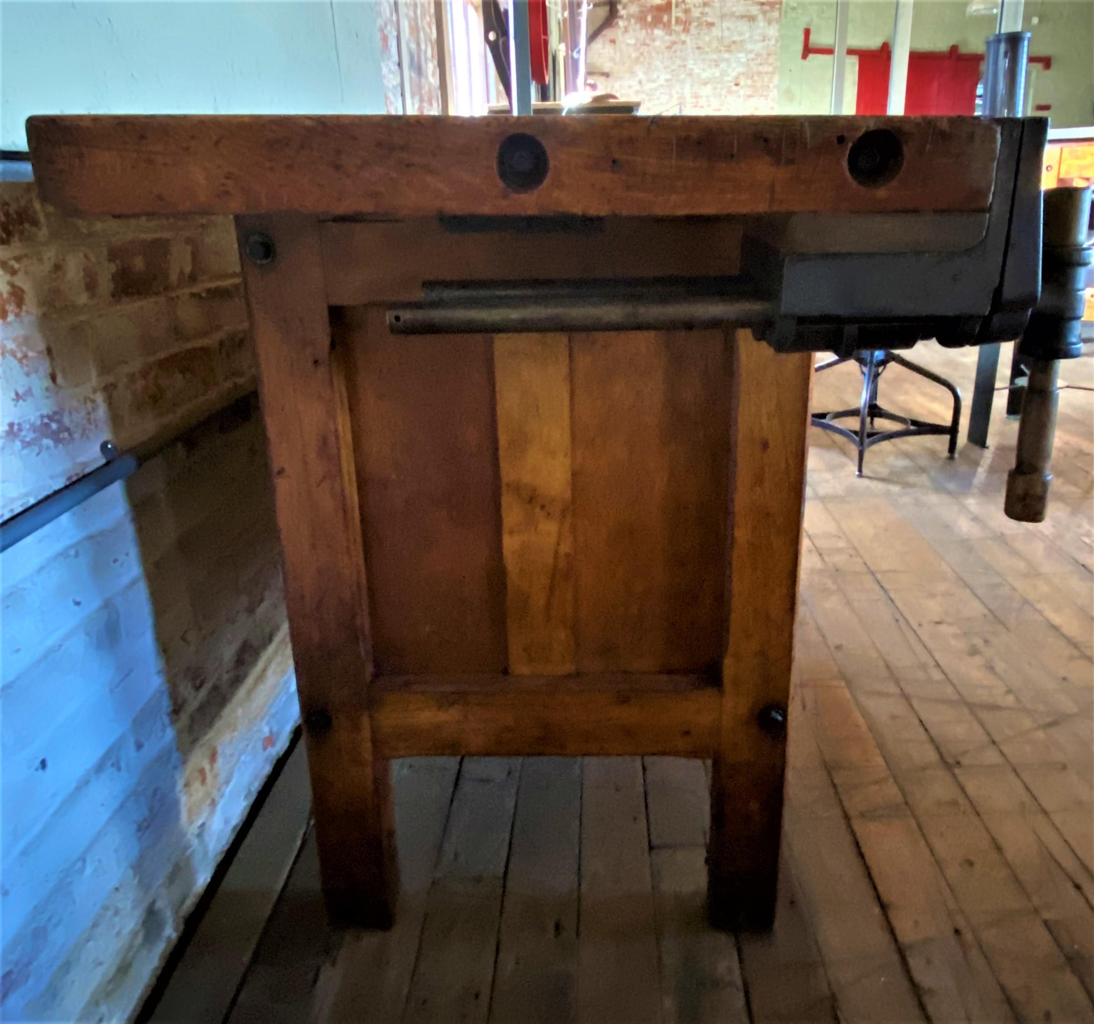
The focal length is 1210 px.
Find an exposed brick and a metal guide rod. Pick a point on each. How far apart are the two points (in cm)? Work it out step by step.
Exposed brick: pixel (113, 335), depth ≈ 113.9 cm
Metal guide rod: pixel (581, 307), depth ≈ 93.9 cm
Difference across the image ≈ 43.6 cm
Depth difference = 113.9 - 93.9 = 20.0 cm
Distance = √(difference across the image² + depth difference²) = √(43.6² + 20.0²) = 48.0 cm
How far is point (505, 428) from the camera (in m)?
1.124
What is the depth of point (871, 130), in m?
0.888
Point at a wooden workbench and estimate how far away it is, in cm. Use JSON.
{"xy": [521, 445], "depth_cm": 113.1}
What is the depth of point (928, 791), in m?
1.471
